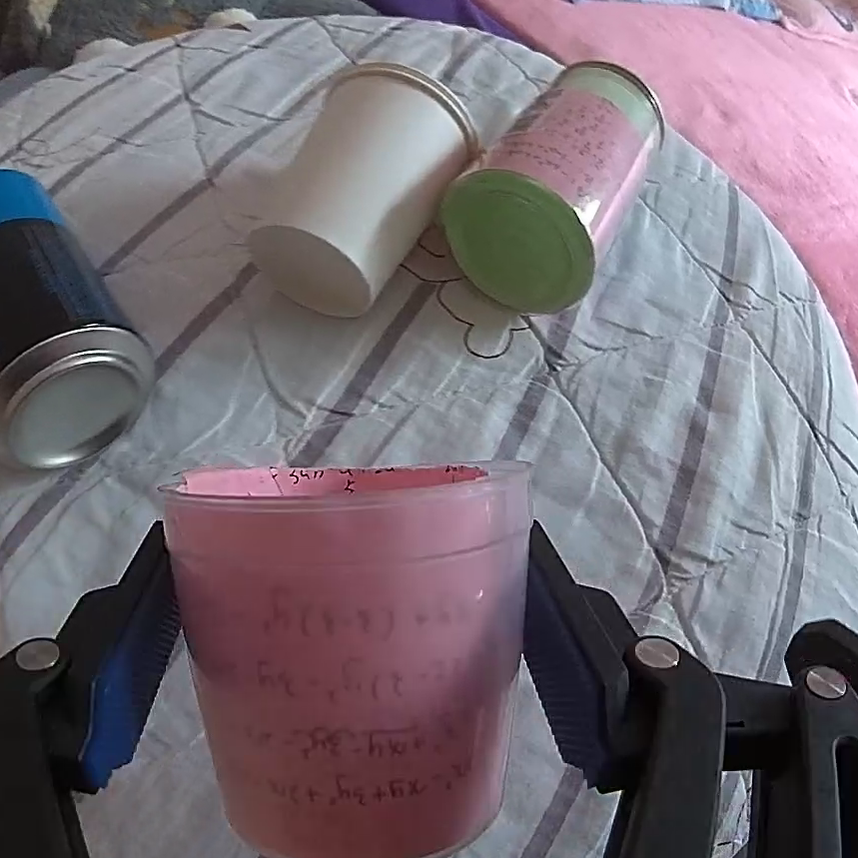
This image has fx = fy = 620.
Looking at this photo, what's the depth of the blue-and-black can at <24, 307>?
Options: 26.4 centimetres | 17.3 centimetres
17.3 centimetres
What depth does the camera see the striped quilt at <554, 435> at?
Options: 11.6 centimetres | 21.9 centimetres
21.9 centimetres
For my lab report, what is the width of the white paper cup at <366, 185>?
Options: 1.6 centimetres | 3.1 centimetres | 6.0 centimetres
6.0 centimetres
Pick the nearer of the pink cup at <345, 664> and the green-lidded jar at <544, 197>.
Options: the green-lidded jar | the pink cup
the pink cup
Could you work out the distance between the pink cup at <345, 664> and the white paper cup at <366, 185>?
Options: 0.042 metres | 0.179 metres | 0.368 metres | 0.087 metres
0.179 metres
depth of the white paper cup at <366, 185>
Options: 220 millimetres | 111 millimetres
220 millimetres
